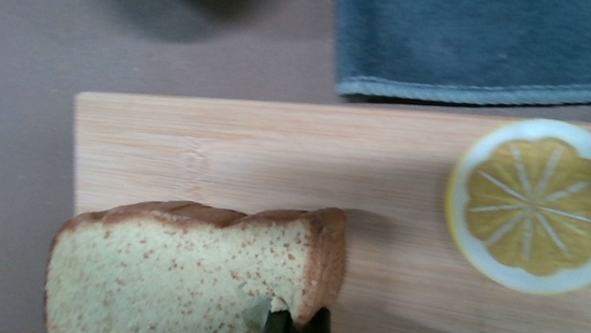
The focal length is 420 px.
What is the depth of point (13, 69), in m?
0.226
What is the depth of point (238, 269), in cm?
14.9
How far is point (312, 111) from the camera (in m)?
0.161
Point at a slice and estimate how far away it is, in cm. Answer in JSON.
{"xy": [543, 198], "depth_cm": 13.6}
